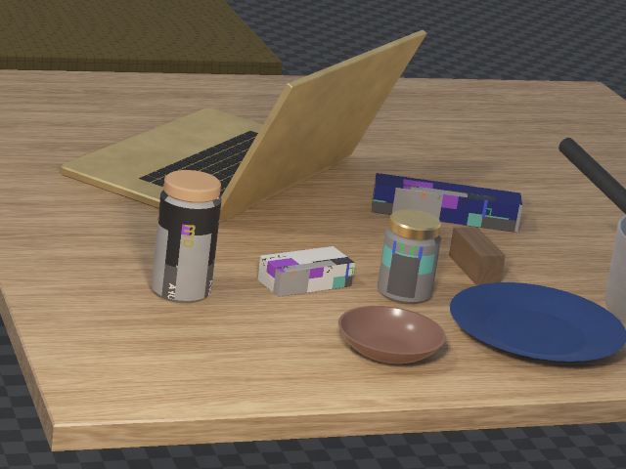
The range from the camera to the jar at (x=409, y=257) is 199 centimetres.
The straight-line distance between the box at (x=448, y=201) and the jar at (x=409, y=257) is 28 centimetres.
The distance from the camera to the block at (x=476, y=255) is 209 centimetres.
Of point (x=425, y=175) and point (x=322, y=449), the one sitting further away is point (x=322, y=449).
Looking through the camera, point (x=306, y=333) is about 192 centimetres away.
